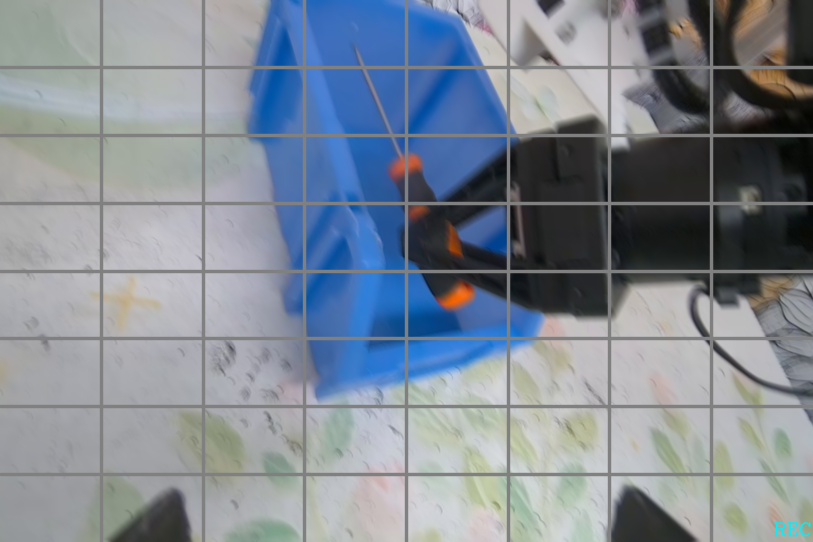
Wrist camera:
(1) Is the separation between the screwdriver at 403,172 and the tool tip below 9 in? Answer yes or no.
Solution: yes
